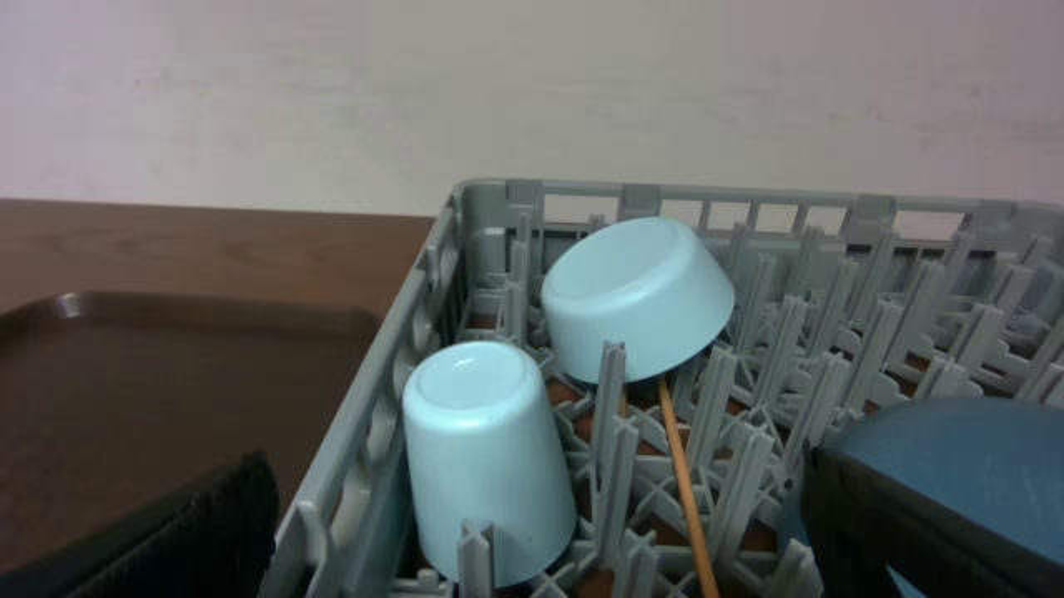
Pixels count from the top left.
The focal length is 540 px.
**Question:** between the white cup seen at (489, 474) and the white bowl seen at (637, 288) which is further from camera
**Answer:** white bowl

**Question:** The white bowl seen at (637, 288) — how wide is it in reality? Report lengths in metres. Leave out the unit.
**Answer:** 0.102

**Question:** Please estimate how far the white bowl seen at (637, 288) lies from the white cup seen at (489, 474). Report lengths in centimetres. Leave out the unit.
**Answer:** 12.8

